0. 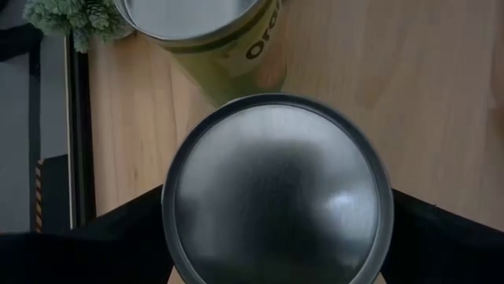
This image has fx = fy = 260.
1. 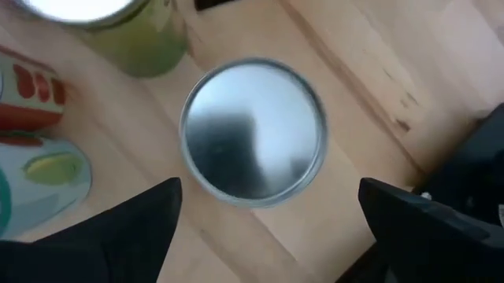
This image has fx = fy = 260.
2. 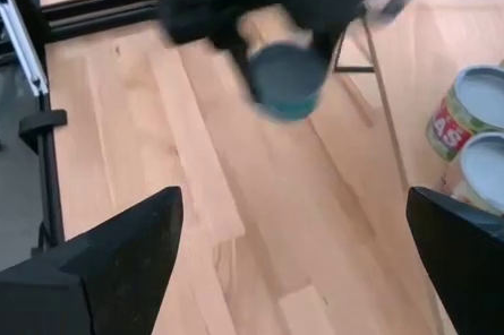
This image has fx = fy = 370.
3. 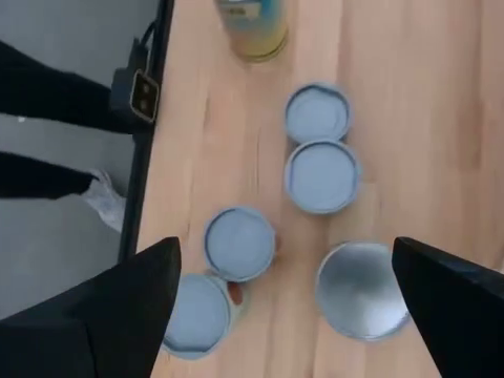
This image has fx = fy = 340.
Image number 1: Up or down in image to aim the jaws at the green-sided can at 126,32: up
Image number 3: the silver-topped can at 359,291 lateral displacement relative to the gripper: 6 cm right
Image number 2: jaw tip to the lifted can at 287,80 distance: 21 cm
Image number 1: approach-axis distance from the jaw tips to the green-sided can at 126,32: 4 cm
